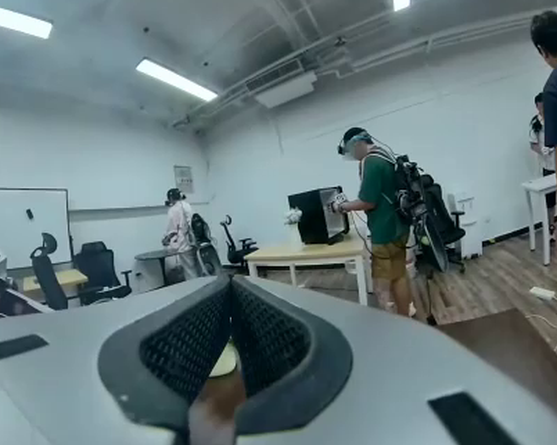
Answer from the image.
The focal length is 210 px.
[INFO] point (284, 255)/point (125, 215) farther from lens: point (125, 215)
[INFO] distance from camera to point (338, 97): 2.97 m
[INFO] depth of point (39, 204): 1.46 m
